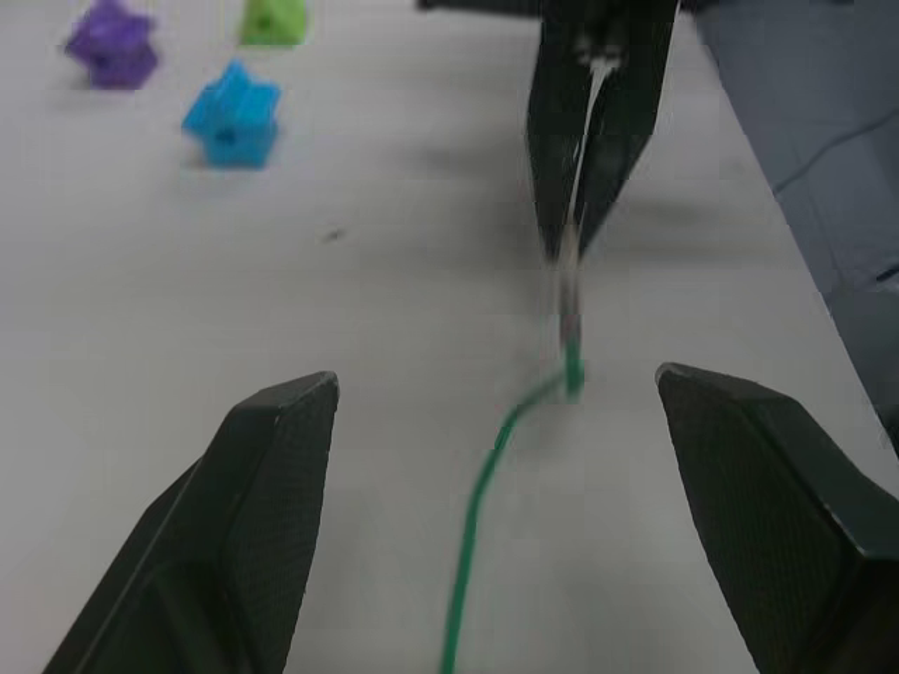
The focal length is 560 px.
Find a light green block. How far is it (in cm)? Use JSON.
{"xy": [273, 21], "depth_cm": 28.8}
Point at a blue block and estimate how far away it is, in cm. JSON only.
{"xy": [229, 118], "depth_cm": 20.7}
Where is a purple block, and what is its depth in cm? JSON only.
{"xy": [110, 38], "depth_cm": 26.4}
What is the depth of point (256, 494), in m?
0.064
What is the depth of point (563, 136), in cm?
14.7
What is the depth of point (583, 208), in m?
0.149
